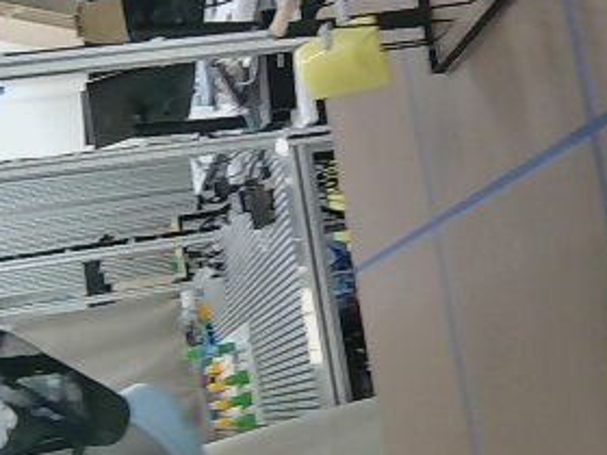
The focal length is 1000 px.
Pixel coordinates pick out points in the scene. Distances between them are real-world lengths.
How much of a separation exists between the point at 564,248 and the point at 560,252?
0.42 inches

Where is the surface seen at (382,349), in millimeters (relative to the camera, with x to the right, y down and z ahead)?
(119, 184, 1498)

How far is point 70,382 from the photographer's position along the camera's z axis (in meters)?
0.488

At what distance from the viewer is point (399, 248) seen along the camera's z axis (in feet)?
4.409

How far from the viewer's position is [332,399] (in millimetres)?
2163

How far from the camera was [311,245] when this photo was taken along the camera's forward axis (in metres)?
2.201

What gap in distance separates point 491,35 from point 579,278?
259 millimetres

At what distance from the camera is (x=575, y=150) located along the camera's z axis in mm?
826

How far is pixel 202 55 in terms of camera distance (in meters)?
1.608

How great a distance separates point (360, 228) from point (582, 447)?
0.670 meters

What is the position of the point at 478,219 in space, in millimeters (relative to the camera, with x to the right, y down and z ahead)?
(183, -8, 1053)

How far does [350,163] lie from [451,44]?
492 mm

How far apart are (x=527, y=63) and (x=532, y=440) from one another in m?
0.371

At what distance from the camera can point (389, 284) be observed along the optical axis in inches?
55.70

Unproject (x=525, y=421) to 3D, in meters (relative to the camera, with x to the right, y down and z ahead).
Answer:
(0.223, 0.195, 1.001)

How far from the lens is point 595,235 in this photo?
812 millimetres

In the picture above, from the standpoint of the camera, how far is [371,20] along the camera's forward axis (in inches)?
39.90
